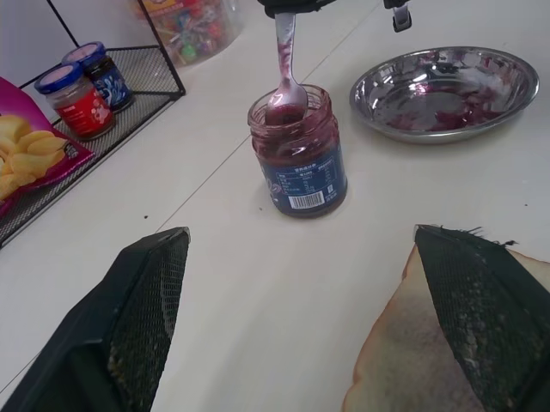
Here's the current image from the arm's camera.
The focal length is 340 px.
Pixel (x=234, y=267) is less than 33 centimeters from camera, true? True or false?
True.

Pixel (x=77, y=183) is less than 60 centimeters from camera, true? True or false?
True.

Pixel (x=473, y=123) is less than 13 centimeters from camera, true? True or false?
False.

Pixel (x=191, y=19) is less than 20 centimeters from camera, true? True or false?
False.

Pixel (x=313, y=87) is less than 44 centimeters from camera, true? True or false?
True.

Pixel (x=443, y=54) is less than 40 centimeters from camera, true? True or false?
True.

